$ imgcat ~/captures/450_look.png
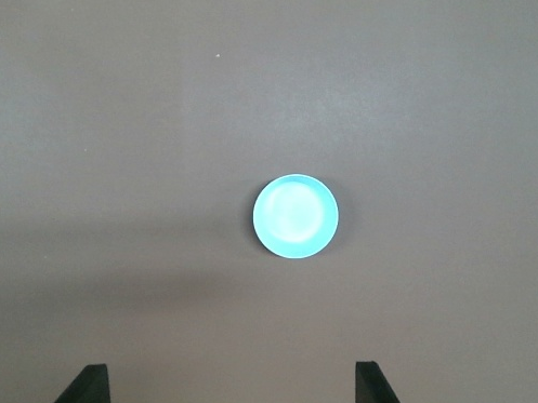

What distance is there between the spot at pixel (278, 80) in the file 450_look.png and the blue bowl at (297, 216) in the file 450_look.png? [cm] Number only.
19.9
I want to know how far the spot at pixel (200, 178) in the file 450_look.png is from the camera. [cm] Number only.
62.0
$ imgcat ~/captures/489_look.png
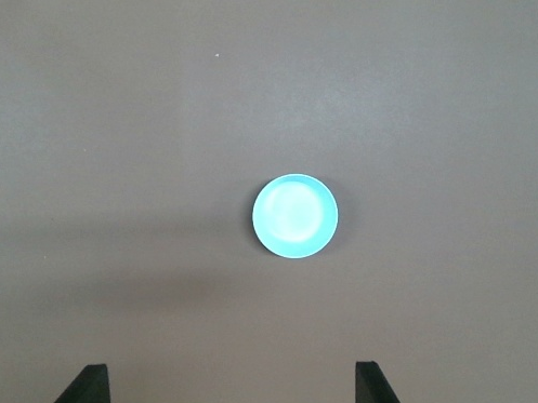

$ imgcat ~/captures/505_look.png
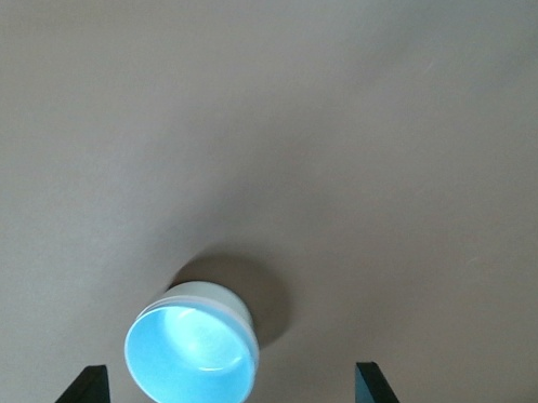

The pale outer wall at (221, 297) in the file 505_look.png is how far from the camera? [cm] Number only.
35.6
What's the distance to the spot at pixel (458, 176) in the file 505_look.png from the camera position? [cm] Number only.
34.7
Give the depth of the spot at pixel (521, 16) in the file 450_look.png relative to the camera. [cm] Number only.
61.0
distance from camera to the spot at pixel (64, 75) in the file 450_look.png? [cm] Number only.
59.7
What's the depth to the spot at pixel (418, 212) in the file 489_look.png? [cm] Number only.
63.7
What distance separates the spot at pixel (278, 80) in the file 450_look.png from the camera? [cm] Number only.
60.9
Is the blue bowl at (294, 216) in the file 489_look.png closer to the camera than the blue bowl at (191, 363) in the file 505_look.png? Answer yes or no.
no
